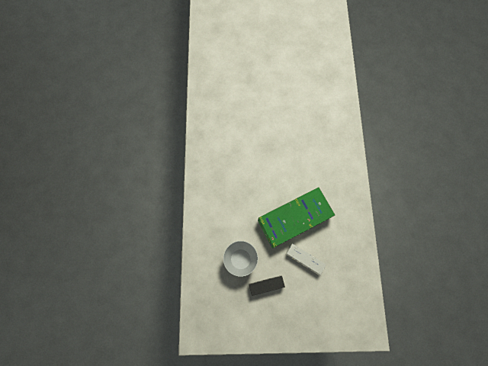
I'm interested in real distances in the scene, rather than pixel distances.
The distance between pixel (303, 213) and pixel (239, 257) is 20.1cm.
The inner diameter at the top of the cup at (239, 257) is 8.1cm.
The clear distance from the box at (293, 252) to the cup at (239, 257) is 8.1cm.
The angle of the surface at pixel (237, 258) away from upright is 90°.
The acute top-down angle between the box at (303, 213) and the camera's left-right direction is 27°.
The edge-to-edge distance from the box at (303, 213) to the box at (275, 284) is 7.0cm.
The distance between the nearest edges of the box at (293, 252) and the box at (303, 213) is 1.2cm.
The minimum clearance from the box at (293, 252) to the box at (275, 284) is 5.2cm.
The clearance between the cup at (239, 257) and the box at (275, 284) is 2.8cm.
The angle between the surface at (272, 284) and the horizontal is 0°.
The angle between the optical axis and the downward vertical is 15°.
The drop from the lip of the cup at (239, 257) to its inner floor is 6.5cm.
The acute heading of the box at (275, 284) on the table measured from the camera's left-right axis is 14°.
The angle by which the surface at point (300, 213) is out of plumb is 90°.
